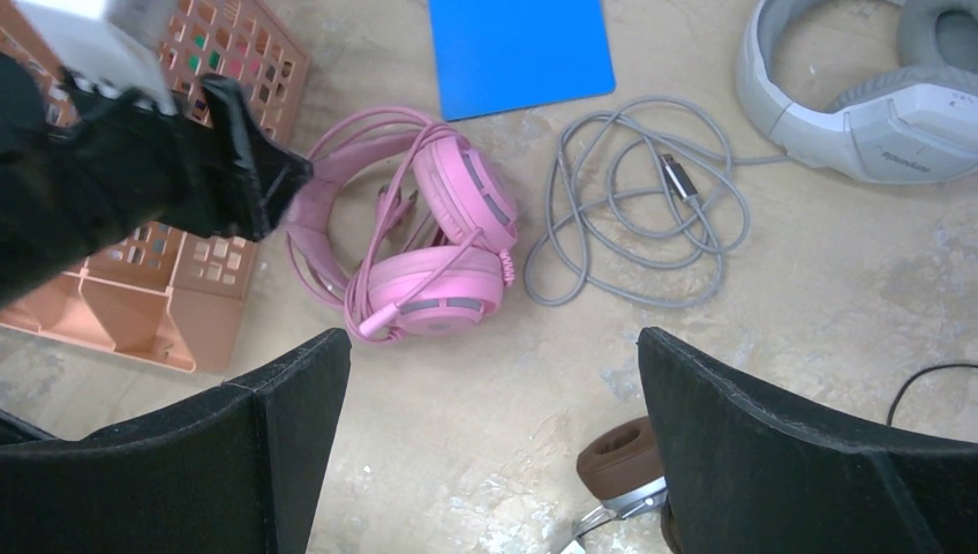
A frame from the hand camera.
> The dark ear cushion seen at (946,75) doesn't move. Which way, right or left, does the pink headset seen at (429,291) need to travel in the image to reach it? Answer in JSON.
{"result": "right"}
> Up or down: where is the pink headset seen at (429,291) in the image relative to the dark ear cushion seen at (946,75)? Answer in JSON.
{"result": "down"}
